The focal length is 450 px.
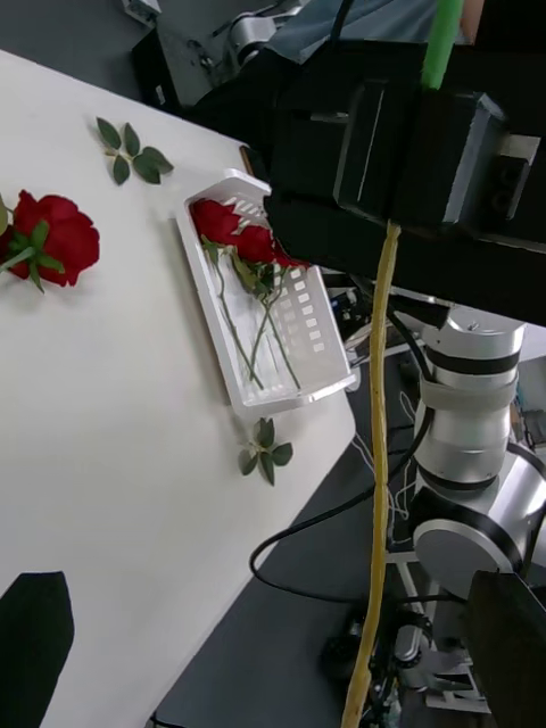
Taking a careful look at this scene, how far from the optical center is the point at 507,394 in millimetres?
342

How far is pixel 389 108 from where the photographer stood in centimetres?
7.9

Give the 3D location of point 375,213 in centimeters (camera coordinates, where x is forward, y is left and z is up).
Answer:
(8.8, -2.1, 3.0)

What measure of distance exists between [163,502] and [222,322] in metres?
0.270

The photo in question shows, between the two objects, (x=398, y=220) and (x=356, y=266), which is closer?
(x=398, y=220)

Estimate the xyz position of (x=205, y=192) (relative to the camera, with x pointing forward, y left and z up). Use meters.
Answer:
(0.667, 0.098, 0.258)

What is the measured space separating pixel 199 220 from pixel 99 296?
0.216m

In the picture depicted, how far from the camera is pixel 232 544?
609 millimetres

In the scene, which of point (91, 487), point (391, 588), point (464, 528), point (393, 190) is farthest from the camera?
point (391, 588)

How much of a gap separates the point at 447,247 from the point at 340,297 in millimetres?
1135

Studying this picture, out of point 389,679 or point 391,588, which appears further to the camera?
point 391,588

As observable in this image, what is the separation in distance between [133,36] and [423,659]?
3.295 meters

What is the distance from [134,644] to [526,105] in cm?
52.3

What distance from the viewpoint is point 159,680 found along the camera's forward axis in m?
0.457

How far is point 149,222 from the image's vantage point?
2.127 feet

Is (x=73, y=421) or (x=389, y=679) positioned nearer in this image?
(x=73, y=421)

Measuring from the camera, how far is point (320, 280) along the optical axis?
0.851m

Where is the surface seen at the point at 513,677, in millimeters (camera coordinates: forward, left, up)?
(83, -46, -59)

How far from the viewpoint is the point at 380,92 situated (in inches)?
3.09

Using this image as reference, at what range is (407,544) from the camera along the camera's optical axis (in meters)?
3.011

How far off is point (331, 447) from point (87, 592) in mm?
618

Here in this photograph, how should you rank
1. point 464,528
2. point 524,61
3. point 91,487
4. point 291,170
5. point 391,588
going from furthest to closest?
point 391,588
point 91,487
point 464,528
point 291,170
point 524,61

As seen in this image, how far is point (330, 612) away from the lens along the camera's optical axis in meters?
2.186
